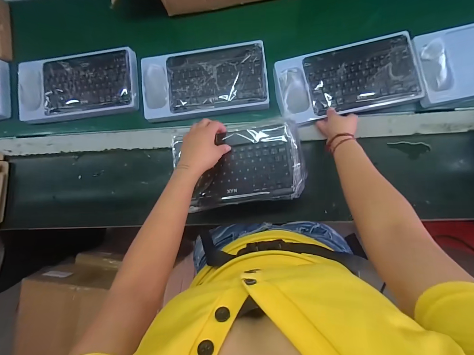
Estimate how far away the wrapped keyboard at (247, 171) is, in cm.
54.4
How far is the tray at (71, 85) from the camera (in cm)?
67.2
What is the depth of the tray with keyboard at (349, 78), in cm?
60.3
